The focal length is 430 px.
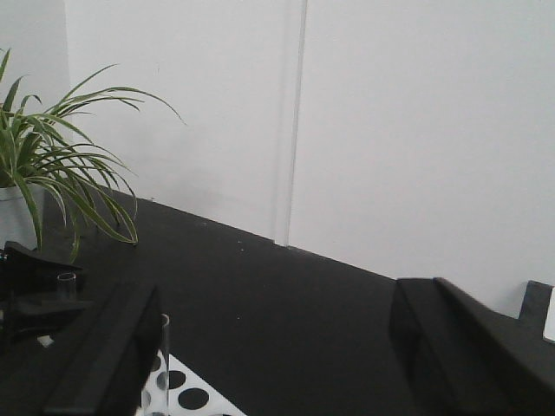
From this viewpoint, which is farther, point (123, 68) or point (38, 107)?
point (38, 107)

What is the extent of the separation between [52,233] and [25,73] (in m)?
0.498

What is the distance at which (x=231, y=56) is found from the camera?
869 mm

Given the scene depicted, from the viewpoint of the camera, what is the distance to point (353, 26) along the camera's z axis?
0.721 m

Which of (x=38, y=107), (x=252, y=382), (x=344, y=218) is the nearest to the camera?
(x=252, y=382)

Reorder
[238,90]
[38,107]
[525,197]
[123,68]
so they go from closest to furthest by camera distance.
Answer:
[525,197] → [238,90] → [123,68] → [38,107]

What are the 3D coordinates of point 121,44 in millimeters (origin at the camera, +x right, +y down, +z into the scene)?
(-374, -361, 1042)

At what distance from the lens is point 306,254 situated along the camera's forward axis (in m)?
0.840

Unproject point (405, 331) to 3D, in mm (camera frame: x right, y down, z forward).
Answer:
(30, 32, 100)

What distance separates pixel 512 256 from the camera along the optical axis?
65.2 centimetres

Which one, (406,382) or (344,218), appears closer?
(406,382)

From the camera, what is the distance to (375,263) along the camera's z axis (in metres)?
0.781

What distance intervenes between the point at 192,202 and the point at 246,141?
0.739 ft

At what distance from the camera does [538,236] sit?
0.628 meters

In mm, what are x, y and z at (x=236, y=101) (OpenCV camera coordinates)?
(-83, -190, 884)

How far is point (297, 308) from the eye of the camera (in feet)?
2.104

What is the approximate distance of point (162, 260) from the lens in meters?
0.767

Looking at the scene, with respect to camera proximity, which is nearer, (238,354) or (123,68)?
(238,354)

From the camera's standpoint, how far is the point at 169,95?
3.235ft

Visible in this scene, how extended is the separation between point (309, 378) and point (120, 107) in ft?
2.785

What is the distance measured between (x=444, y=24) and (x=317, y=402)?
0.551m

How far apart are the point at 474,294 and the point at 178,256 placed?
0.511m

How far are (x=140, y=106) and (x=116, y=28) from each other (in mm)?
195
